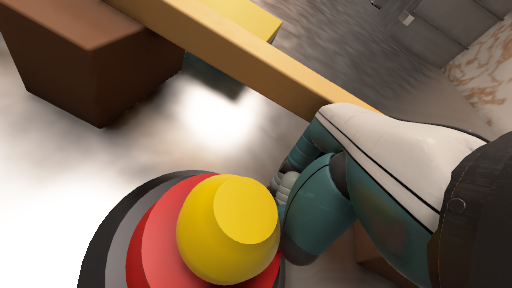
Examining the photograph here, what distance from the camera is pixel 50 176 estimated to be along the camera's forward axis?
134 mm

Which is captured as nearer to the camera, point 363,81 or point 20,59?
point 20,59

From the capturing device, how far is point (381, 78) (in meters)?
0.586

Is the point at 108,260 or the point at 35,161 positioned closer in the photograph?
the point at 108,260

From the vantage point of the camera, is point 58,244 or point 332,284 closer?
point 58,244

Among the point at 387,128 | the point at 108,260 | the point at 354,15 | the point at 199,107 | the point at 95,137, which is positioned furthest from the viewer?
the point at 354,15

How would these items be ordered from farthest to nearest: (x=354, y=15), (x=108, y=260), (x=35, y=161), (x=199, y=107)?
(x=354, y=15), (x=199, y=107), (x=35, y=161), (x=108, y=260)

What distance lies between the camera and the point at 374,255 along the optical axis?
0.575ft

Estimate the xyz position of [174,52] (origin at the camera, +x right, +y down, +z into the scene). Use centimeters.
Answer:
(-8.1, -9.1, 21.1)

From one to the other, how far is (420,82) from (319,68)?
573 millimetres

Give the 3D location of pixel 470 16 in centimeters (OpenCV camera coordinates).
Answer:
(103.1, -61.3, 102.3)

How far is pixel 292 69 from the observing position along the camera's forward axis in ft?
0.498

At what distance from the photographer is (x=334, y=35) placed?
657mm

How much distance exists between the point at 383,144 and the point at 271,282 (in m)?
0.081

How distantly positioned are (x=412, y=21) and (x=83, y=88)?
1453 millimetres

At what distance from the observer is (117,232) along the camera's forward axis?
11.0 cm

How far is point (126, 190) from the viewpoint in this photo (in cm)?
14.7

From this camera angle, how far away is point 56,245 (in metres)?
0.116

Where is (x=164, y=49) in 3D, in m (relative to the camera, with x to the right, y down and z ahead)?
(-0.082, -0.085, 0.190)

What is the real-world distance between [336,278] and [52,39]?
0.252m

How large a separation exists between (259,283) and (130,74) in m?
0.166

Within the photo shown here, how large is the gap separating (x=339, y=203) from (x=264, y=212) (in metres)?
0.029

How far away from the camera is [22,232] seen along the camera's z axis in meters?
0.114
